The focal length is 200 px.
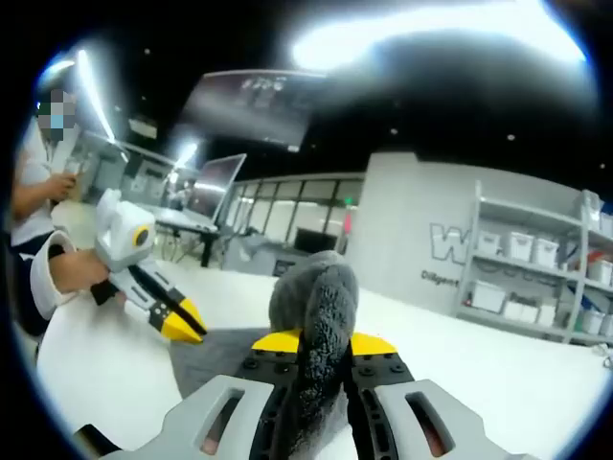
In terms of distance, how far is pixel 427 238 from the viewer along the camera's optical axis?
2518mm

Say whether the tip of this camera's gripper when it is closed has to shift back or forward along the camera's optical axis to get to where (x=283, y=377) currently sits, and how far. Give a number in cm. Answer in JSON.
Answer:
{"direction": "back", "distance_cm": 6.7}

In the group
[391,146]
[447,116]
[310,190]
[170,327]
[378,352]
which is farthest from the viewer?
[310,190]

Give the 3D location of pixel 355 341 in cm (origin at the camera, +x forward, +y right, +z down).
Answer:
(9.2, 1.9, 5.3)

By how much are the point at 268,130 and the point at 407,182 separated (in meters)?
2.800

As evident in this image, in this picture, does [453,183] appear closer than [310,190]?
Yes

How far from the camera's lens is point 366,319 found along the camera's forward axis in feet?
1.838

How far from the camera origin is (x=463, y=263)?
213.8 centimetres

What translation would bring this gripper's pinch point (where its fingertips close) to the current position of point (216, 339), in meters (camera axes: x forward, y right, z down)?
(0.099, -0.152, 0.085)

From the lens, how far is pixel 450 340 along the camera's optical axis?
45.9 cm

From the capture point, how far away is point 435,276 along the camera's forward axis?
7.746ft

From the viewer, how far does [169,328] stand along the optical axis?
0.558ft

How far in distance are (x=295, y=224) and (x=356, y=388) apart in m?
4.608

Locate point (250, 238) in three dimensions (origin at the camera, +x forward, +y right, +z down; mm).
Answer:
(2454, -865, 10)

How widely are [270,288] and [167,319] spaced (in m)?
0.462

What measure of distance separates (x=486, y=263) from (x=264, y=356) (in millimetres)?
2880

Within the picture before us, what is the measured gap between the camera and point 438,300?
2.271 metres

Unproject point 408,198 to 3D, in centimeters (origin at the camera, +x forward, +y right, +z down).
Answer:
(281.6, 135.6, -58.3)

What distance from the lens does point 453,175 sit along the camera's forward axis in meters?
2.427

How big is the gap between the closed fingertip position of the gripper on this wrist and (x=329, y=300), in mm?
39

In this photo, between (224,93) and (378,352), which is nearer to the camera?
(378,352)

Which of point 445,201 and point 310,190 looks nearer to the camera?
point 445,201

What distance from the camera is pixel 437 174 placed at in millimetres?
2589

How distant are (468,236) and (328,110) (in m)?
2.809

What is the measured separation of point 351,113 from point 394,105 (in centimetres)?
71.2

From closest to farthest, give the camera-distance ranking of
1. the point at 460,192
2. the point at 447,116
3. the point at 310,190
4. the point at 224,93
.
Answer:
the point at 224,93 < the point at 447,116 < the point at 460,192 < the point at 310,190

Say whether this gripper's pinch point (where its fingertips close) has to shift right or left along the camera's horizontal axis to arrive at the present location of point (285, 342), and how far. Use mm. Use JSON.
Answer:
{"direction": "left", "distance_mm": 27}
